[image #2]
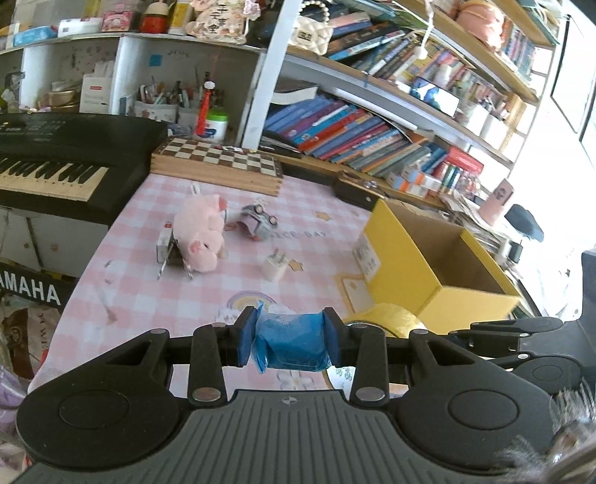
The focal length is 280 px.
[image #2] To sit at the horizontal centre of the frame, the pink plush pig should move right.
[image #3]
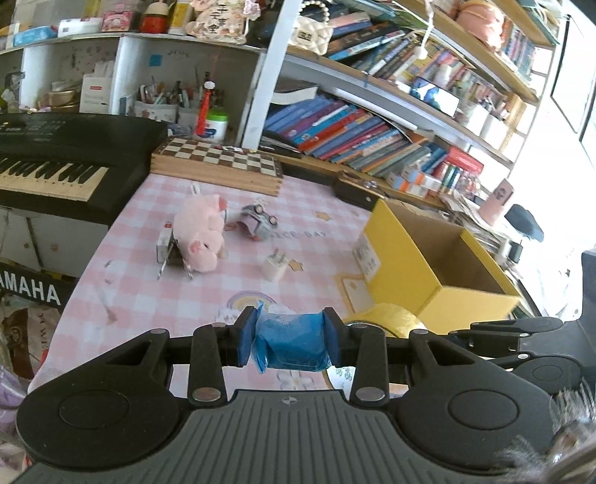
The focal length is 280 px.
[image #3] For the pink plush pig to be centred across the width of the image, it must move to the right.
